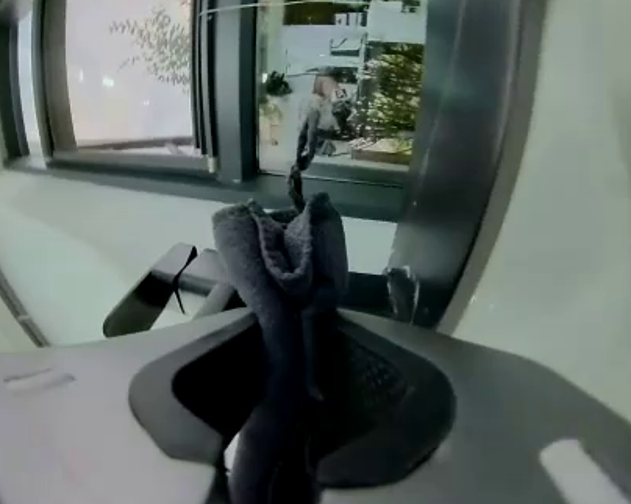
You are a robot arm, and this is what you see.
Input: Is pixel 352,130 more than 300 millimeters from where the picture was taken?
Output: yep
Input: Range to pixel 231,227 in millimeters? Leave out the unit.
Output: 94
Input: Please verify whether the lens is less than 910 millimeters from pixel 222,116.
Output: yep
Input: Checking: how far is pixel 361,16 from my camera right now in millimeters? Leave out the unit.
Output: 352
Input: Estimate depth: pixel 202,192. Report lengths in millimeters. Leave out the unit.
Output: 473
